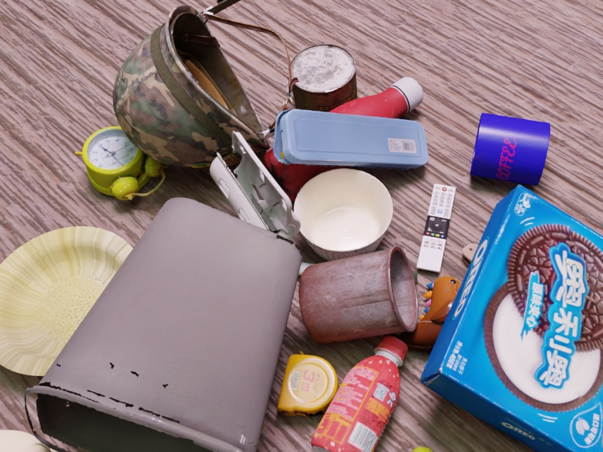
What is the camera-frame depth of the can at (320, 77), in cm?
87.5
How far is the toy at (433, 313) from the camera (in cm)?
71.4
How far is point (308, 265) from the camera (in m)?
0.745
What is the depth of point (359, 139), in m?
0.757
